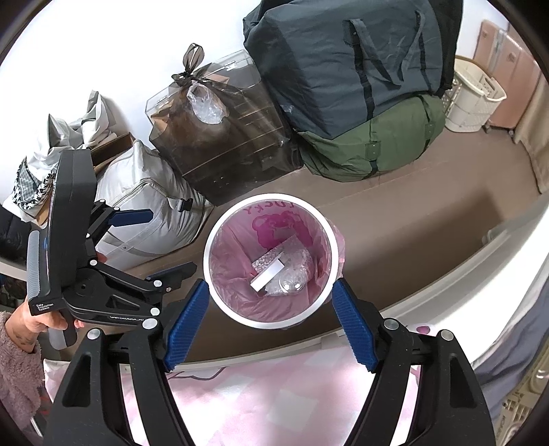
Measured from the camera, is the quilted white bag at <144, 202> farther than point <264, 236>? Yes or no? No
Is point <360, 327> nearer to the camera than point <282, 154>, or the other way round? Point <360, 327>
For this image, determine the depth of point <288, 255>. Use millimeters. 554 mm
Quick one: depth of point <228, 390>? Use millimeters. 160 mm
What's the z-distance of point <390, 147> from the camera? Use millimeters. 483 mm
